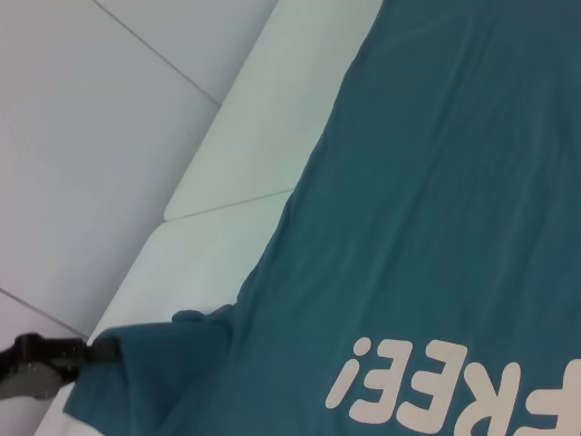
The range from the camera to the bunched sleeve at pixel 152,366 is 56.7 centimeters.
Relative to the camera, the point at 514,171 sits at a depth of 44.0 centimeters.
The distance from the camera to the point at 52,13 is 90.0 centimeters.
The camera is separated from the point at 205,182 by 88.8 centimeters.
In camera coordinates, the point at 429,243 has a depth of 46.3 centimeters.
Measured from the camera, the point at 359,35 is 77.6 centimeters away.
The distance between the lens and the point at 175,29 is 100.5 centimeters.
